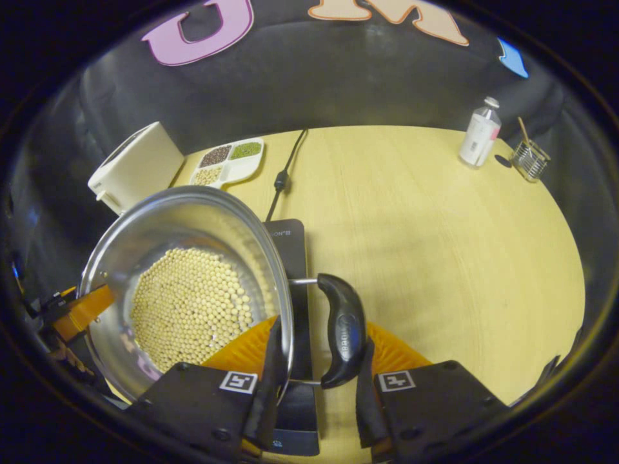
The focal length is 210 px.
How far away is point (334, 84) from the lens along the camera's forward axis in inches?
13.24

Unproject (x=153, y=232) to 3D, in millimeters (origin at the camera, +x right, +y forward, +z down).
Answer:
(-182, 190, 0)

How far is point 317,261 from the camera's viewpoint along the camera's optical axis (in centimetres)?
25.6

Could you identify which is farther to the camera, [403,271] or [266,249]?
[403,271]

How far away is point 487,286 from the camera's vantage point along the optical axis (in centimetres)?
19.4

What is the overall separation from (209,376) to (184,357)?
149 mm

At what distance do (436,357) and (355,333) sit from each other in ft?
0.565

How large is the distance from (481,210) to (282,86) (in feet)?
1.576

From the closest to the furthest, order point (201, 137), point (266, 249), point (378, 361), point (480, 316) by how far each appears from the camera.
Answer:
1. point (378, 361)
2. point (266, 249)
3. point (480, 316)
4. point (201, 137)

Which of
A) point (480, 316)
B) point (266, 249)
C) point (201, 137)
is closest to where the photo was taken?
point (266, 249)

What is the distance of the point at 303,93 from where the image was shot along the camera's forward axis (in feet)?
1.178

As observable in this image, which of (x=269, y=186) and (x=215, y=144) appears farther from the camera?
(x=215, y=144)

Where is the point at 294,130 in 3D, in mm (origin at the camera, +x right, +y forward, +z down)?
(-39, 456, -287)

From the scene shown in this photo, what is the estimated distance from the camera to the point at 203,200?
158 millimetres

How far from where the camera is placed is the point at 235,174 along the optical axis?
35.8 centimetres

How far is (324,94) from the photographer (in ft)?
1.192

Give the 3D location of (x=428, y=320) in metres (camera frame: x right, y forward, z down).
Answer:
(0.139, 0.192, 0.117)

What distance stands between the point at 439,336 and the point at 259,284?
0.214 metres

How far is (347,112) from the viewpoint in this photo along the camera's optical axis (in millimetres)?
409

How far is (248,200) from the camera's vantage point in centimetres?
32.8

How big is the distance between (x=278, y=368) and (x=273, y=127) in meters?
0.525

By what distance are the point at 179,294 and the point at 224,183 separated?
0.239 meters

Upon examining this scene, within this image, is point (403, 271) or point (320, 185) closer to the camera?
point (403, 271)
